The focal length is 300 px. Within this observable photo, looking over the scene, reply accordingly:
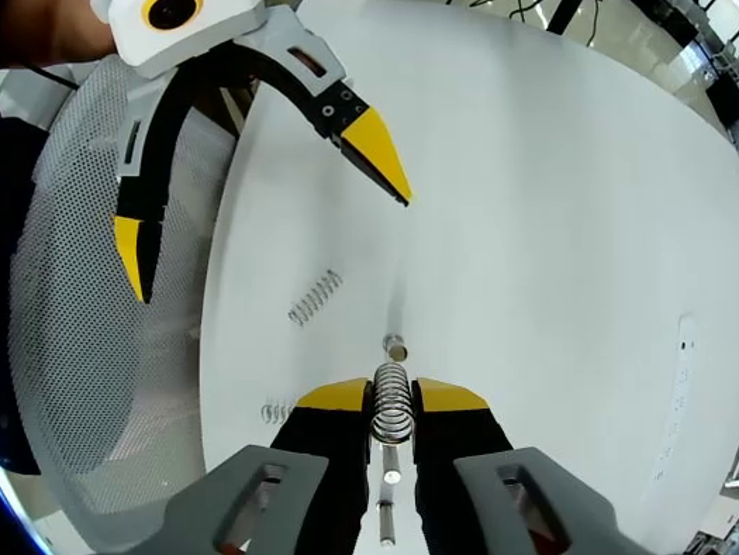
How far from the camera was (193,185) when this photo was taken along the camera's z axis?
0.805 feet

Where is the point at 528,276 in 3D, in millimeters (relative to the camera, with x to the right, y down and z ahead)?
(144, 2, 245)

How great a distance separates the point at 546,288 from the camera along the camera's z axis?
9.58 inches

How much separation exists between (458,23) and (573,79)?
0.612ft

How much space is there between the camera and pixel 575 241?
24.9 centimetres

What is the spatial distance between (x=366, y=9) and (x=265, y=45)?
322mm

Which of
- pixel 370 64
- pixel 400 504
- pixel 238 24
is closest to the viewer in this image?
pixel 238 24

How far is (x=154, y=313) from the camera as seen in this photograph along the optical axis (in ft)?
0.799

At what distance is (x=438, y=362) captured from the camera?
23.7 centimetres

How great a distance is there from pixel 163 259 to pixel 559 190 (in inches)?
16.15

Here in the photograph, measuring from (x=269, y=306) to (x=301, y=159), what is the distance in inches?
5.44

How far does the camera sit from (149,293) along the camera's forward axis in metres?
0.145

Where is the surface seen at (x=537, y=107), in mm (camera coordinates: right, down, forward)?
(198, -198, 270)

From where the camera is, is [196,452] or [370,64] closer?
[196,452]

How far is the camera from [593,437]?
22.1 cm

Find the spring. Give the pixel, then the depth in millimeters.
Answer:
(393, 412), 101 millimeters

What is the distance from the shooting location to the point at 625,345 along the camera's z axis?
233 mm

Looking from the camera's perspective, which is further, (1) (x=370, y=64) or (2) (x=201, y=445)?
(1) (x=370, y=64)
